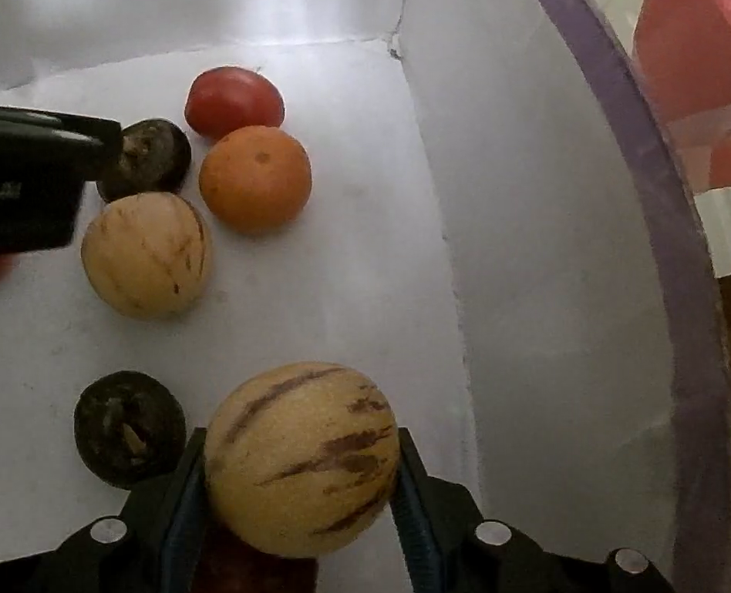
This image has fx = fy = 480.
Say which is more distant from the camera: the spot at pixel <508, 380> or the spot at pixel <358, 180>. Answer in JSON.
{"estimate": "spot at pixel <358, 180>"}
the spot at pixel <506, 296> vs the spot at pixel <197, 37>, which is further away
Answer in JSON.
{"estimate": "spot at pixel <197, 37>"}
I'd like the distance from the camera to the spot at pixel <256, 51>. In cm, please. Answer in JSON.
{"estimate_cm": 21.6}
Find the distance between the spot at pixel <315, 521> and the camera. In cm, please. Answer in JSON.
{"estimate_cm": 8.8}
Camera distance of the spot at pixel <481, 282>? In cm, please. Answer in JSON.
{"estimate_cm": 17.3}
